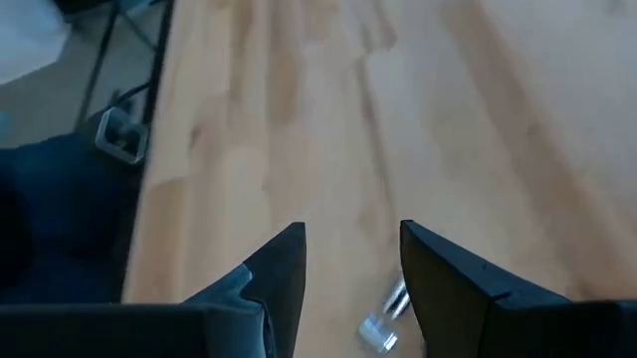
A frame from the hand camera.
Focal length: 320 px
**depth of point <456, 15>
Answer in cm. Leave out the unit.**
28.4

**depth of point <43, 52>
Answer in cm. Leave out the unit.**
225.8

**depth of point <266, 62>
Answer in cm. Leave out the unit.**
34.1

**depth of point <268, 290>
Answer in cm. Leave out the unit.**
6.2

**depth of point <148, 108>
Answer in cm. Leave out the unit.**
37.3

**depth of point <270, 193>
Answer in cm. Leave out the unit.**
26.8

